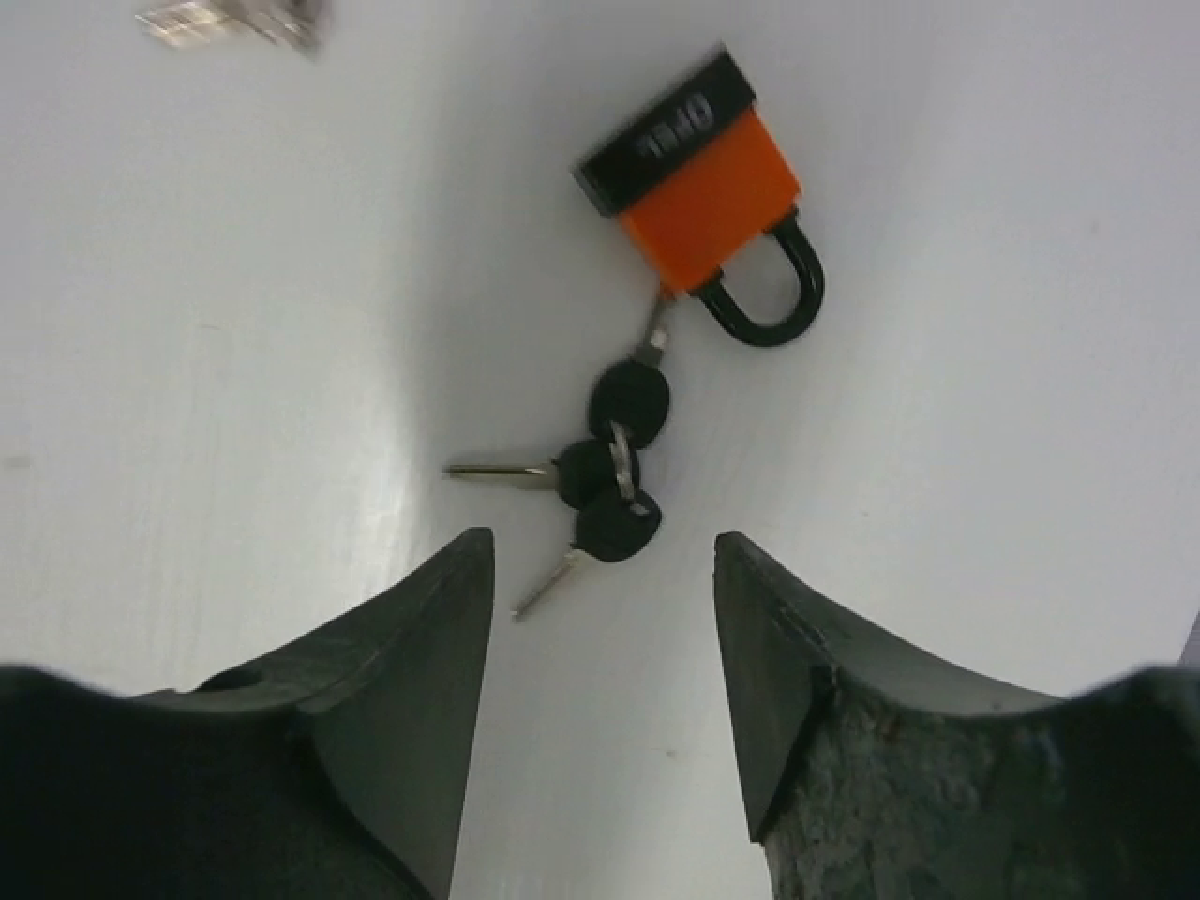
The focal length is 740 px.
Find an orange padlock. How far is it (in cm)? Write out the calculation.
Pixel: (694, 177)
Endpoints: (646, 109), (814, 318)
Apparent span = sqrt((814 - 646)**2 + (318 - 109)**2) = 268 px
Actual span ~ 6.9 cm
Distance from the camera = focal length * actual span / apparent span = 740 * 6.9 / 268 = 19.1 cm
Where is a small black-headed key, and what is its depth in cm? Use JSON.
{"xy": [614, 525], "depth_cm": 20.3}
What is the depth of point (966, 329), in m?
0.213
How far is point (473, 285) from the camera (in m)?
0.193
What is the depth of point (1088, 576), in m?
0.236
